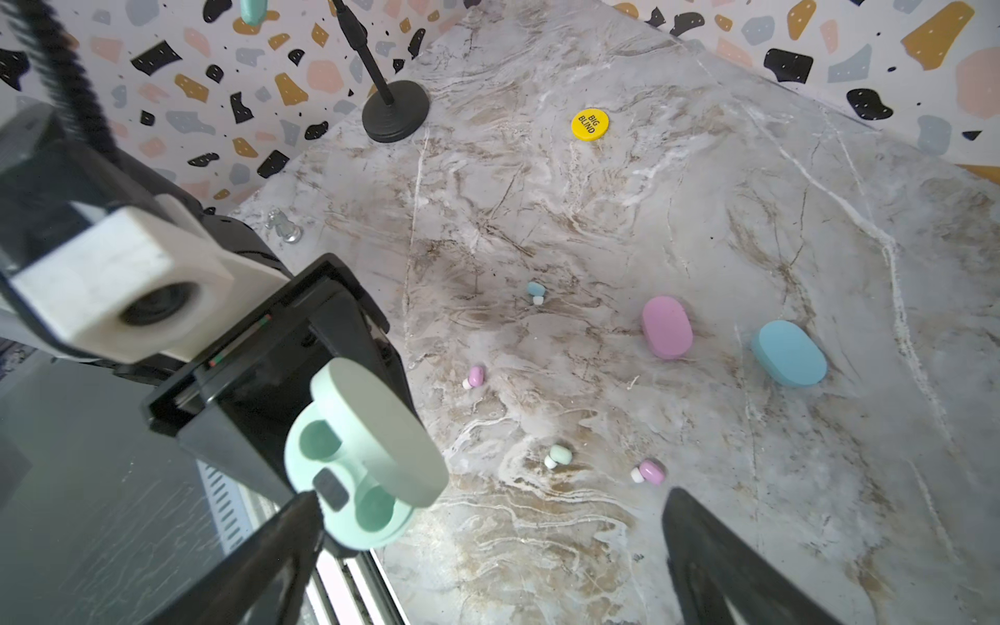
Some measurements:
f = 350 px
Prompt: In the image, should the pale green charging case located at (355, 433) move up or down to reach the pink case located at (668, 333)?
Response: Up.

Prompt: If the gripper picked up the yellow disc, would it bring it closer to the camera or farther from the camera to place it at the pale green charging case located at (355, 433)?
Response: Closer.

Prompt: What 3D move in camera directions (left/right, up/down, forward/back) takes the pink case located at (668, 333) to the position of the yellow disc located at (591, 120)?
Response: 37 mm left; 269 mm up; 138 mm forward.

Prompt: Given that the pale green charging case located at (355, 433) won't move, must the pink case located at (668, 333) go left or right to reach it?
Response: Left.

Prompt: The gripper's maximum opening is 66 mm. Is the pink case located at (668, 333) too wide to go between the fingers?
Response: No.

